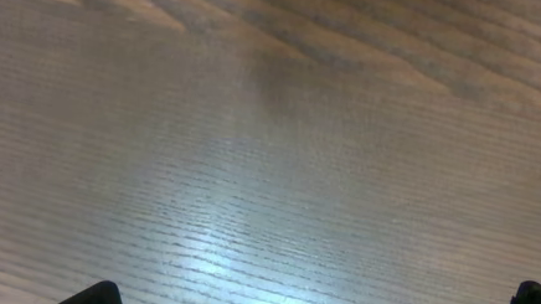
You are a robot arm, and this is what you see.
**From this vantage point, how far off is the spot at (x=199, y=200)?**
10 inches

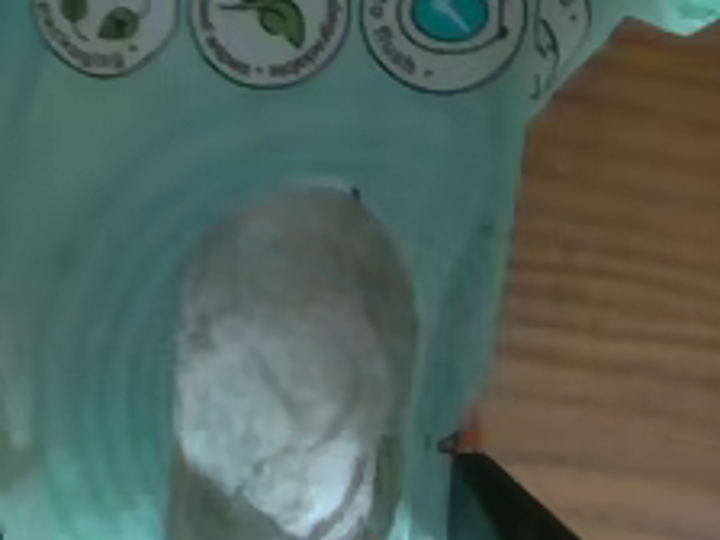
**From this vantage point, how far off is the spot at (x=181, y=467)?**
3 inches

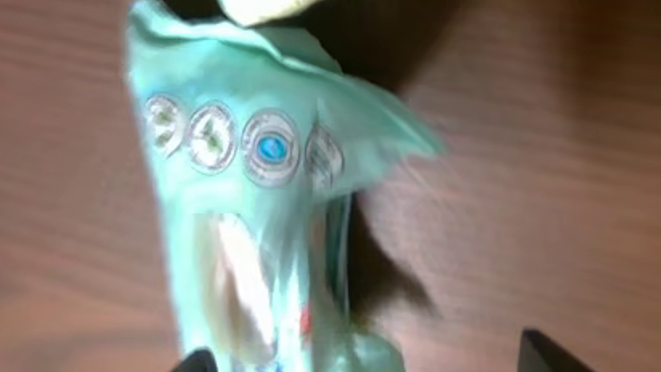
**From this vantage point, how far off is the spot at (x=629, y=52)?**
5 inches

